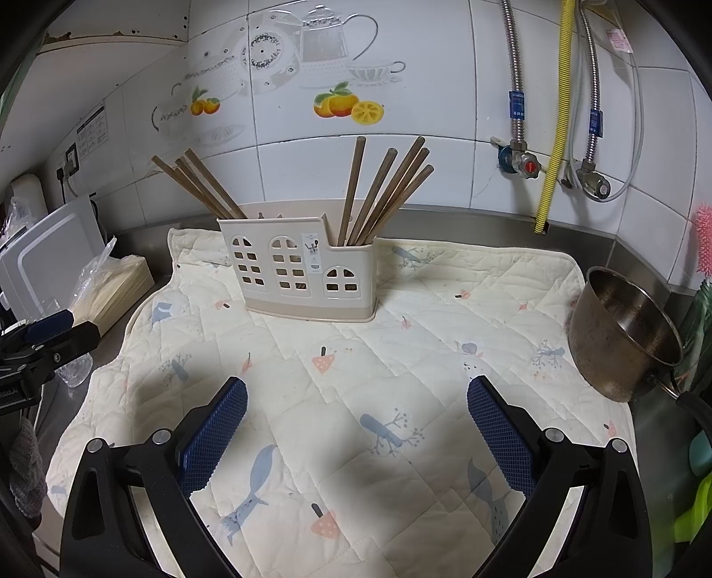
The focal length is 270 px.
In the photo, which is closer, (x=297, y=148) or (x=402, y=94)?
(x=402, y=94)

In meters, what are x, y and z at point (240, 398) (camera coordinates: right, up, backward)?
(-0.044, -0.037, -0.095)

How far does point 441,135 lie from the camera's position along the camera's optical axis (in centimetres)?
32.2

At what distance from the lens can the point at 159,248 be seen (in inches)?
18.58

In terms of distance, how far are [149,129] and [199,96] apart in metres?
0.144

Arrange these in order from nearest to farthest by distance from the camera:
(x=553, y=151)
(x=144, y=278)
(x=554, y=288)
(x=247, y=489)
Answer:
(x=247, y=489)
(x=553, y=151)
(x=554, y=288)
(x=144, y=278)

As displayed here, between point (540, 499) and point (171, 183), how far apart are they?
0.613m

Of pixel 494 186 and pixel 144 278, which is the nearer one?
pixel 494 186

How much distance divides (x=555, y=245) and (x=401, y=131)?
0.998 feet

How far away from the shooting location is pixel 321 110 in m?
0.322

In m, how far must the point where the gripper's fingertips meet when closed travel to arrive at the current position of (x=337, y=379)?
0.159

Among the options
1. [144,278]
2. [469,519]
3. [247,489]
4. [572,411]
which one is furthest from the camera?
[144,278]

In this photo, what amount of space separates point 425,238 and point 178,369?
39.0 centimetres

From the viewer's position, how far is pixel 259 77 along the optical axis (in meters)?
0.291

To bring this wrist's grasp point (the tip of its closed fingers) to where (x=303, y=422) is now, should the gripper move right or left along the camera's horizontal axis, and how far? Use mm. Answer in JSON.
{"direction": "left", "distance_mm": 50}

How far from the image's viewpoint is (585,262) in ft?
1.165

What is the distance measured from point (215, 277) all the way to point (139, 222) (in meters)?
0.291

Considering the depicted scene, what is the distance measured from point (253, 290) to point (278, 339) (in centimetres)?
7.9

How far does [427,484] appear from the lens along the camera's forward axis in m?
0.182

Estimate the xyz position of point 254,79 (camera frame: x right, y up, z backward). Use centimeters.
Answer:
(-15.2, 33.8, -29.3)

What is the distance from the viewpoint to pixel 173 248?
44.2cm

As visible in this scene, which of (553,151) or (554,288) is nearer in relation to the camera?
(553,151)

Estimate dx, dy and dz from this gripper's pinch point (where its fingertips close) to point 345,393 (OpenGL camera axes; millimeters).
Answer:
(-11, -55, -137)

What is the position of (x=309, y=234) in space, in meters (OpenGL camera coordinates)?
(-0.049, 0.073, -0.284)

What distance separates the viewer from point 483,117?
29.0 centimetres

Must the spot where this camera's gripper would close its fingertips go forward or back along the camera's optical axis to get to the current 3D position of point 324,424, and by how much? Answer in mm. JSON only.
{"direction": "forward", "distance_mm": 108}

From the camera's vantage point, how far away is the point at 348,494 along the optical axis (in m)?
0.181
